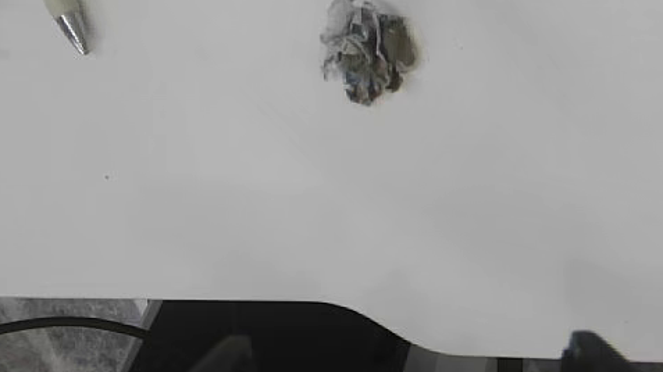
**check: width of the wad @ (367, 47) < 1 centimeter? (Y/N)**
N

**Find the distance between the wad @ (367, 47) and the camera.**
It's about 245 millimeters away.

